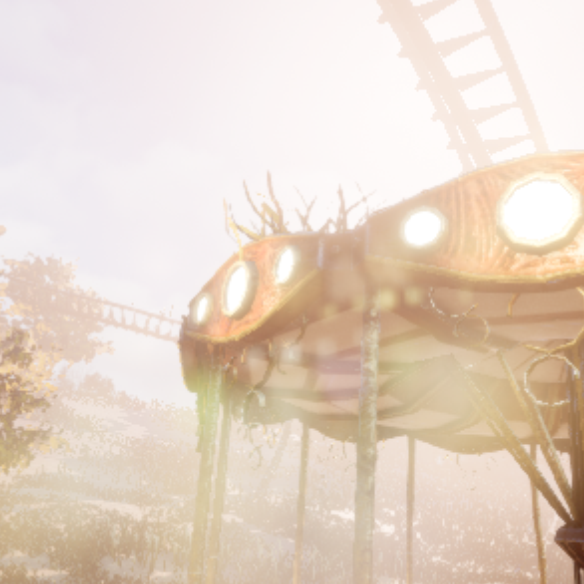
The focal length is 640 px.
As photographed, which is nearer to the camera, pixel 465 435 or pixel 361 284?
pixel 361 284

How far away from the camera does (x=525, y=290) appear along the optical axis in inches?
117

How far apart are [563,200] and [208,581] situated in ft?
16.9

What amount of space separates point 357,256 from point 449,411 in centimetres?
496

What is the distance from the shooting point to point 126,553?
67.0ft

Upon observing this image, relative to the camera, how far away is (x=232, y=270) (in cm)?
434

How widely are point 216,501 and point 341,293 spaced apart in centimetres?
346

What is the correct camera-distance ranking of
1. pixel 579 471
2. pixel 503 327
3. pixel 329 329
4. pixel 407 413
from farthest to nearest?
pixel 407 413
pixel 579 471
pixel 329 329
pixel 503 327

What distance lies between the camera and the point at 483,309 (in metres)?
3.90

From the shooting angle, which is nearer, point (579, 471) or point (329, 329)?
point (329, 329)

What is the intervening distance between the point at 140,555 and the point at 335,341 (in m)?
19.9

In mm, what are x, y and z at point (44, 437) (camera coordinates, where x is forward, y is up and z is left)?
(16612, -3754, 6198)

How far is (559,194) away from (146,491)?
36127mm

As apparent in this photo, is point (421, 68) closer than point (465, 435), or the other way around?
point (465, 435)

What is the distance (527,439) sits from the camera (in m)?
9.34

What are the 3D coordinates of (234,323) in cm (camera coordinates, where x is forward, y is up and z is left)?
(426, -23, 37)

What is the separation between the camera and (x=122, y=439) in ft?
157

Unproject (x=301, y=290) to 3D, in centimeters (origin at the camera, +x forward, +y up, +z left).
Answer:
(367, 0, -7)

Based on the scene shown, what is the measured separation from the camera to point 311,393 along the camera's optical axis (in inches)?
261

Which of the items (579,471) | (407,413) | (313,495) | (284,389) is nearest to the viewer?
(579,471)

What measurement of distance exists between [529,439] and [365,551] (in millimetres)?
6912

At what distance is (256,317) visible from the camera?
4.02 meters

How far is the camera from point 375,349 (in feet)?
11.3
